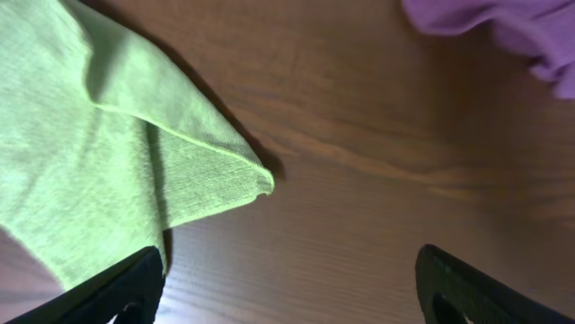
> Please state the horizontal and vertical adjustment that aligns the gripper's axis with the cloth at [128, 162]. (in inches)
Aligning the claw with the cloth at [128, 162] in the gripper frame takes 5.9 inches left and 1.8 inches down.
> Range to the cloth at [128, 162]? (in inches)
The depth of the cloth at [128, 162] is 10.8 inches.
